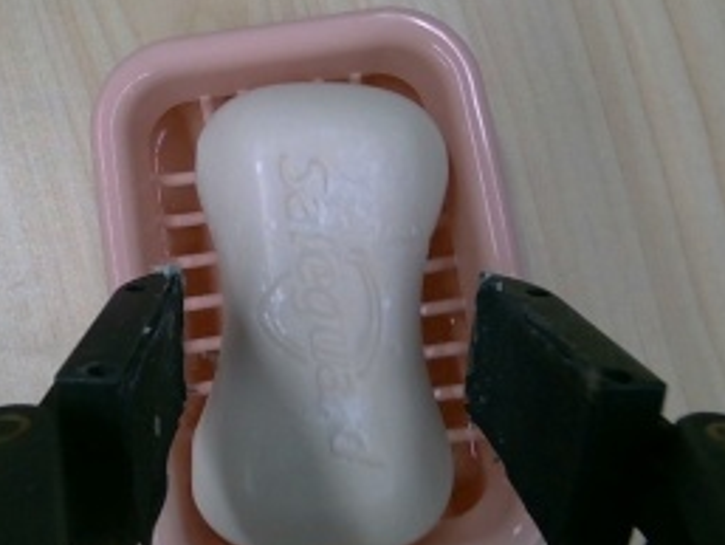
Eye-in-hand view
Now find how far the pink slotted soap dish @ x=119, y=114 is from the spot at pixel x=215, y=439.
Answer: approx. 6.9cm
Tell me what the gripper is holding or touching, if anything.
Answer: Its jaws are on either side of the soap and over the dish, but it isn't clear whether they're touching anything.
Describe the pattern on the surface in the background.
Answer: Pale wood grain
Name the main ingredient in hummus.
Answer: Chickpeas
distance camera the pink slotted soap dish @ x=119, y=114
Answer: approx. 12.0cm
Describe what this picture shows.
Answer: A white bar of soap lies in a pink slotted dish on a light wood-grain surface, with black gripper jaws on either side.
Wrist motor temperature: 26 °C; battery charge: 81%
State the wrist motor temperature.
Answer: 26 °C
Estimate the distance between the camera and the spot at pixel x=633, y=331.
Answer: approx. 17.0cm
